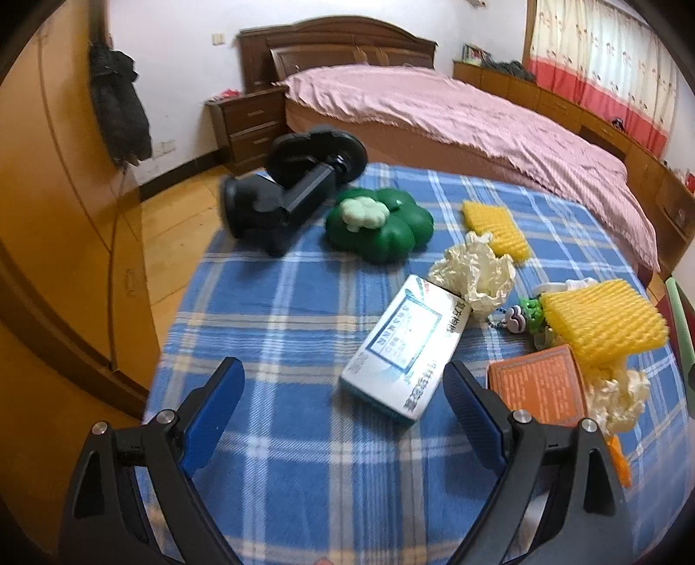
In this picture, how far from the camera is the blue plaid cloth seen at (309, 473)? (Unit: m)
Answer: 0.121 metres
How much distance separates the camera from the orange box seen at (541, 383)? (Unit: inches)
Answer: 3.7 inches
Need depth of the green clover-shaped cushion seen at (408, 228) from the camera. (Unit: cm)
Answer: 21.2 centimetres
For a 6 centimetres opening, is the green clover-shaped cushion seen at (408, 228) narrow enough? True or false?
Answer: false
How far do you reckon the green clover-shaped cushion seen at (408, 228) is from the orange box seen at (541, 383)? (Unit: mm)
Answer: 155 millimetres
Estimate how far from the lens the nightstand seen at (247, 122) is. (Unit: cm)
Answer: 127.8 centimetres
